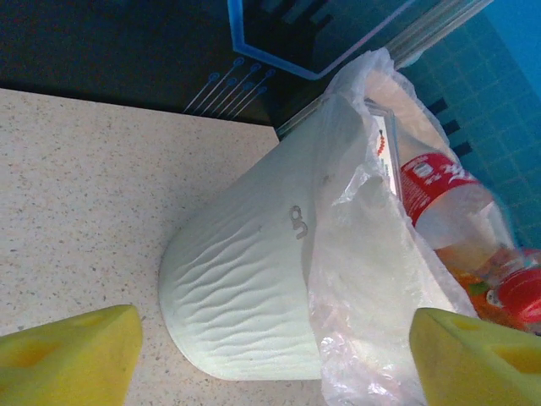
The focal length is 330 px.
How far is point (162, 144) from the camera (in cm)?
47.8
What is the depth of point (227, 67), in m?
0.481
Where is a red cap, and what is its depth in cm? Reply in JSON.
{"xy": [519, 291], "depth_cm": 18.3}
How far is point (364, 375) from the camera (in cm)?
19.6
